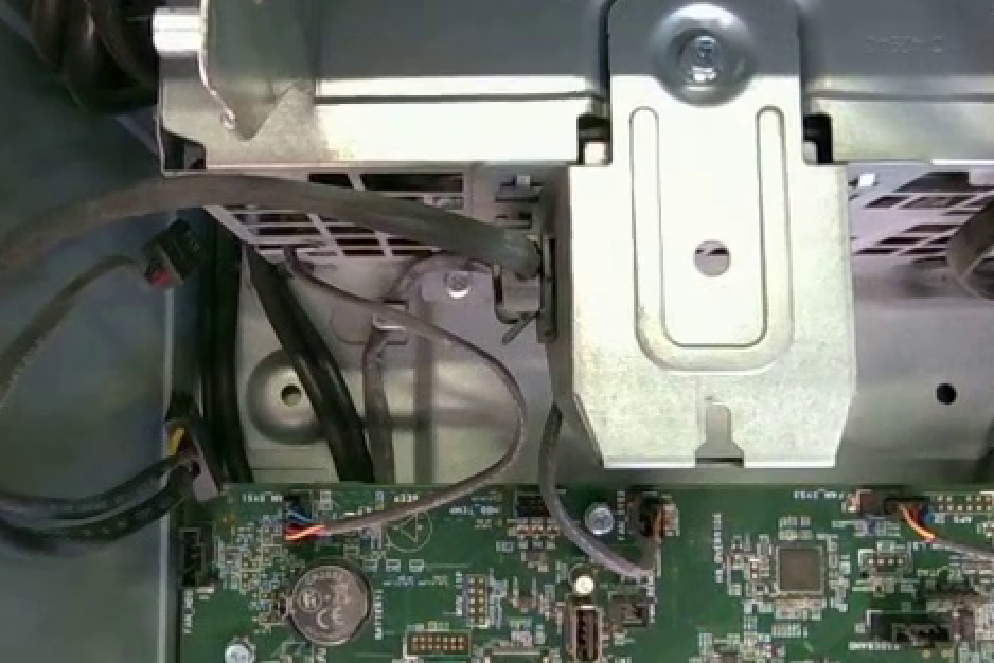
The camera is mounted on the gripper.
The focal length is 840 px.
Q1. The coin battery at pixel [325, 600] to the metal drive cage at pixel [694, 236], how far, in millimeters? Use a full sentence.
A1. As the crow flies, the coin battery at pixel [325, 600] to the metal drive cage at pixel [694, 236] is 131 millimeters.

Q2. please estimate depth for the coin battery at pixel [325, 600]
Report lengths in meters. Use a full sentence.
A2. The distance from the camera to the coin battery at pixel [325, 600] is 0.214 meters.

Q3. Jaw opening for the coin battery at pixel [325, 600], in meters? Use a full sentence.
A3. The span of the coin battery at pixel [325, 600] from edge to edge is 0.021 meters.

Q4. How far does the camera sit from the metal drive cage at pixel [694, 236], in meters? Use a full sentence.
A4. Looking through the camera, the metal drive cage at pixel [694, 236] is about 0.143 meters away.

